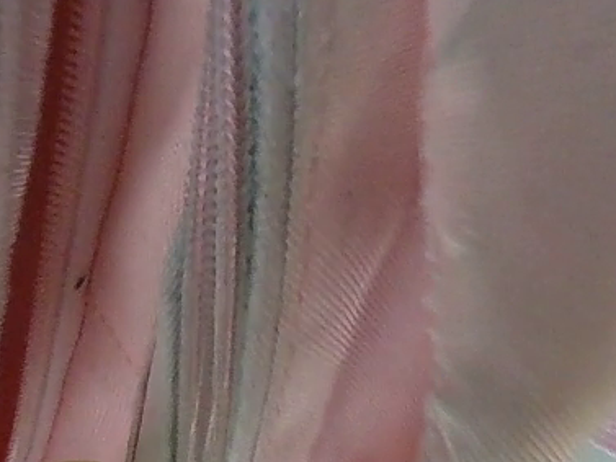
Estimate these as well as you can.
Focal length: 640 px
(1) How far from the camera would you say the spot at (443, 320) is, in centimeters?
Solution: 10.5 cm
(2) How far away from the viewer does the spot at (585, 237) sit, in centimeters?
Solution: 9.9 cm
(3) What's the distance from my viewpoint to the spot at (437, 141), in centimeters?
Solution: 10.3 cm
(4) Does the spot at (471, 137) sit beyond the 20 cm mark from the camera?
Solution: no
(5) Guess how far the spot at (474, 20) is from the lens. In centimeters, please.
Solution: 9.8 cm
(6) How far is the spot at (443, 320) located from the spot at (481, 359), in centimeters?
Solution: 0.9 cm
